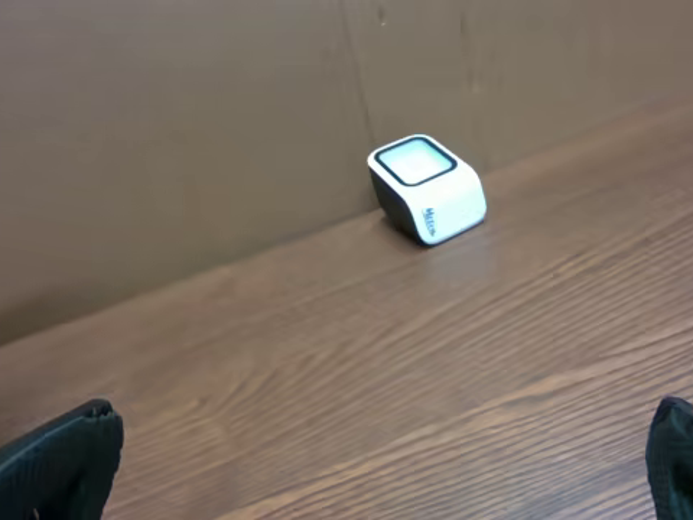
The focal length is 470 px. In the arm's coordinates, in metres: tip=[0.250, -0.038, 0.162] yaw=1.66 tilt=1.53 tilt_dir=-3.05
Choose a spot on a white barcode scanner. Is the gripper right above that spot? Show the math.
White barcode scanner: at (428, 182)
Where the gripper would land: below the image
Error right in the image: about 0.039 m
Error up in the image: about 0.412 m
Image right, in the arm's axes = (cos(yaw), sin(yaw)) = (cos(1.66), sin(1.66)) = (-0.089, 0.996)
Image up, in the arm's axes = (-sin(yaw), cos(yaw)) = (-0.996, -0.089)
Move = error right * image right + error up * image up = 0.039 * (-0.089, 0.996) + 0.412 * (-0.996, -0.089) = (-0.414, 0.002) m
Goal = tip + move = (0.250, -0.038) + (-0.414, 0.002) = (-0.164, -0.036) m
Length of the move = sqrt((-0.414)^2 + 0.002^2) = 0.414 m
Lined up (within 0.02 m)? 0.414 >= 0.02, so no
